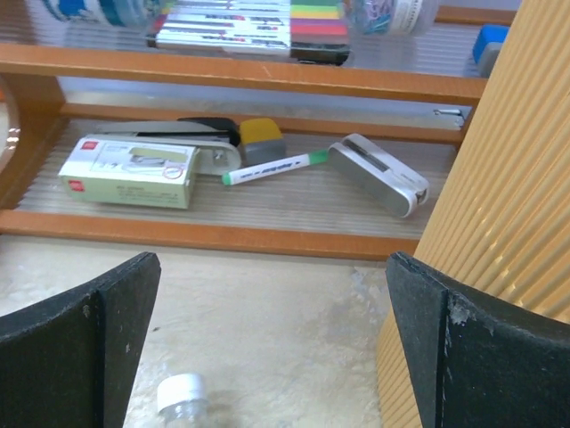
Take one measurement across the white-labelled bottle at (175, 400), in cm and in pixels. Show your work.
True size ~ 2.9 cm
Endpoints: (158, 401), (207, 399)
Apparent size = sqrt((207 - 158)**2 + (401 - 399)**2) = 49 px
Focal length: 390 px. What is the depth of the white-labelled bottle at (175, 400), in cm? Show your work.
Distance from the camera = focal length * true size / apparent size = 390 * 2.9 / 49 = 23.1 cm
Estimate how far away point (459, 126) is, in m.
0.453
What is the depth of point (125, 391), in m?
0.118
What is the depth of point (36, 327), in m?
0.077
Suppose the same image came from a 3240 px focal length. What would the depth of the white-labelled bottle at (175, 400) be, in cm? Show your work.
Distance from the camera = focal length * true size / apparent size = 3240 * 2.9 / 49 = 191.8 cm
